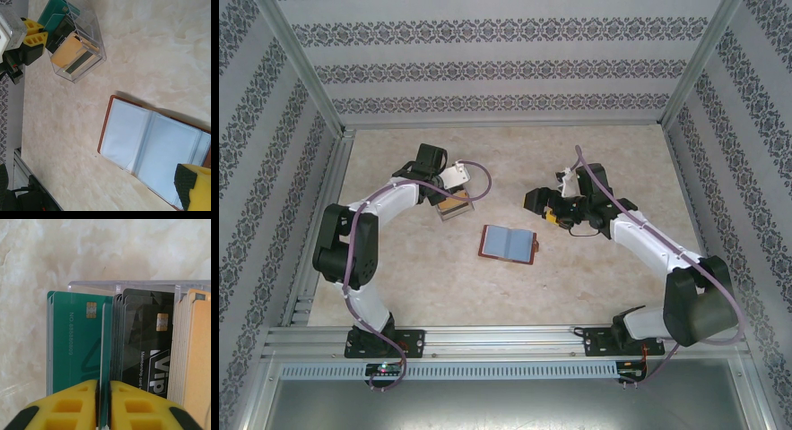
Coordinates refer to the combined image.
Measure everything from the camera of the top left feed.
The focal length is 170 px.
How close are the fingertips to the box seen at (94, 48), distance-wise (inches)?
9.9
